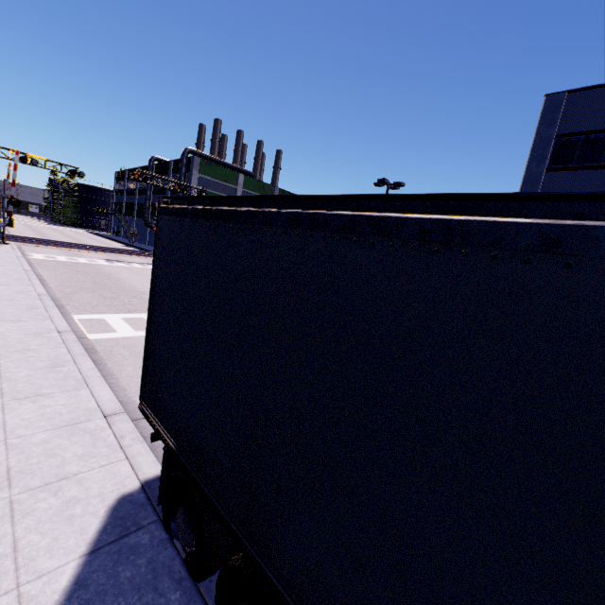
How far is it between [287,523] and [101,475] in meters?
3.41

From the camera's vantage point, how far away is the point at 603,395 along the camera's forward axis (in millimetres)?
1058

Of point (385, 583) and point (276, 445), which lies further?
point (276, 445)

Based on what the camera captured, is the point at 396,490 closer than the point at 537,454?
No

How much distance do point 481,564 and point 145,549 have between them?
352cm

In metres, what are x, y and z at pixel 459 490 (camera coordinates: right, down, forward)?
(0.71, 0.85, 1.37)

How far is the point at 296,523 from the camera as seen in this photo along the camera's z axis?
6.83 feet

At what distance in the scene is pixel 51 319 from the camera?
9.62 meters

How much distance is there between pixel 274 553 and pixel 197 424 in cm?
134

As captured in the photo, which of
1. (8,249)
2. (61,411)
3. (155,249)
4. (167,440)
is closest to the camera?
(167,440)

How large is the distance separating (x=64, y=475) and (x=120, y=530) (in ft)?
4.16

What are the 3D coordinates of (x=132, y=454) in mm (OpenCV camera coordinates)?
(-2568, 2296, 4578)

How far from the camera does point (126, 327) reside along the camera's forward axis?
431 inches

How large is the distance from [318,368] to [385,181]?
77.9 feet

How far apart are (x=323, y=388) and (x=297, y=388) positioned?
24cm

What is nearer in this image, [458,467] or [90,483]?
[458,467]

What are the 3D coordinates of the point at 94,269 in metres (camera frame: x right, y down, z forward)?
(-15.05, -2.36, 21.84)

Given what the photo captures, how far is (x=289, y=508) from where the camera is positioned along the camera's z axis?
2.13 meters

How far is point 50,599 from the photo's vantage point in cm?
272

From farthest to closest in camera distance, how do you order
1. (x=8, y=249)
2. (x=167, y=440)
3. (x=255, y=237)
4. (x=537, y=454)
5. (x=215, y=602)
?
(x=8, y=249) → (x=167, y=440) → (x=215, y=602) → (x=255, y=237) → (x=537, y=454)

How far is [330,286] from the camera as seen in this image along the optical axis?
1.90m

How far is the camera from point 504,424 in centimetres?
126

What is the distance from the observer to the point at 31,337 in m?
8.12
